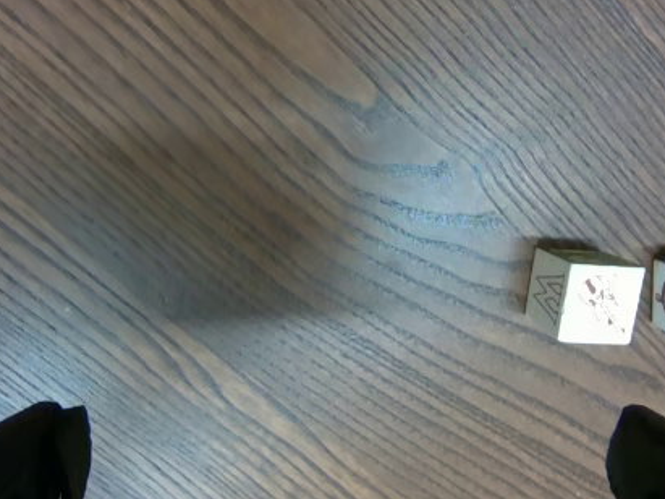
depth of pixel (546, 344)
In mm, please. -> 234 millimetres.
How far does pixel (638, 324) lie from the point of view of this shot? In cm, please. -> Close to 23.7 centimetres.
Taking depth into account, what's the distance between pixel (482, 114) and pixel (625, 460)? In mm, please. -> It's about 150 millimetres.
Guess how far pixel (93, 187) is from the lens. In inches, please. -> Approximately 7.9 inches.
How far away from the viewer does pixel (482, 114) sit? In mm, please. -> Approximately 209 millimetres.
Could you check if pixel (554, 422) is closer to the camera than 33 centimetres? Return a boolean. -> true
